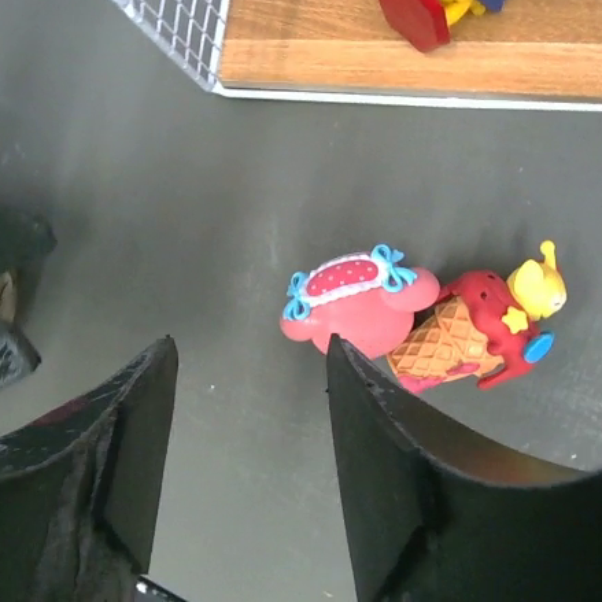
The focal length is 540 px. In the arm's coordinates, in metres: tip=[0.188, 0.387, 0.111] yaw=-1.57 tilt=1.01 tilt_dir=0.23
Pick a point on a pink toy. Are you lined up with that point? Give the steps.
Pink toy: at (355, 303)
Where the gripper would land, going straight down: (300, 346)
Offset right in the picture ≈ 0.022 m
Offset up in the picture ≈ 0.015 m
Picture right, in the arm's axes = (cos(yaw), sin(yaw)) = (cos(-1.57), sin(-1.57)) = (0.001, -1.000)
Picture up, in the arm's axes = (-sin(yaw), cos(yaw)) = (1.000, 0.001)
Move = offset right × picture right + offset up × picture up = 0.022 × (0.001, -1.000) + 0.015 × (1.000, 0.001) = (0.015, -0.022) m
Target = tip + move = (0.188, 0.387) + (0.015, -0.022) = (0.203, 0.365) m
Length of the move = √(0.015² + (-0.022)²) = 0.027 m
Lined up (within 0.02 m)? 0.027 ≥ 0.02, so no
